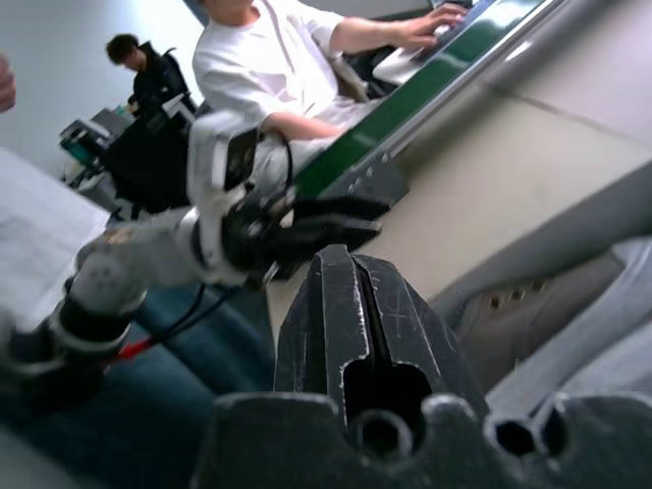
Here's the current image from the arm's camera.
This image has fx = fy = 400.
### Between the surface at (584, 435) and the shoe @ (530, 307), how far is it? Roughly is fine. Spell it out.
Twenty-three centimetres

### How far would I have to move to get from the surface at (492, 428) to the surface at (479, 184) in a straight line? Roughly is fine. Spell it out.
Forty-two centimetres

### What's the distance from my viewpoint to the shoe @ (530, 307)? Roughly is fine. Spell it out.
Twenty-six centimetres

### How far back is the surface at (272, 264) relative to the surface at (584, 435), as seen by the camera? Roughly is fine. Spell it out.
Twenty-three centimetres

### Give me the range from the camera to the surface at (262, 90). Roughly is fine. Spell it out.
One hundred centimetres

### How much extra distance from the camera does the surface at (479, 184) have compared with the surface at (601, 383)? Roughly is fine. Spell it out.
Twenty-four centimetres

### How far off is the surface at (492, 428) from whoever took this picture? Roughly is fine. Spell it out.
Five centimetres

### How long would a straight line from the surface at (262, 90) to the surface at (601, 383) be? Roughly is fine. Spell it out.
Ninety-seven centimetres

